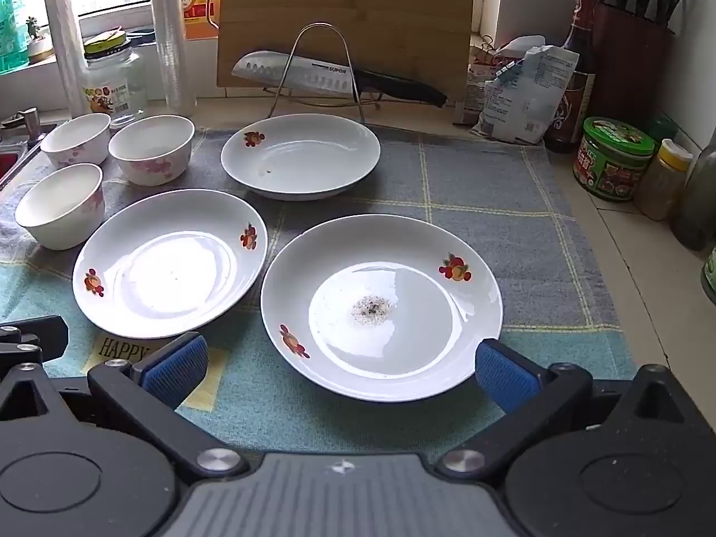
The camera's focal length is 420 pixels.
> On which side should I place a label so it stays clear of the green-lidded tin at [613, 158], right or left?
left
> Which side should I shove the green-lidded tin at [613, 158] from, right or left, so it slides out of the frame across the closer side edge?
left
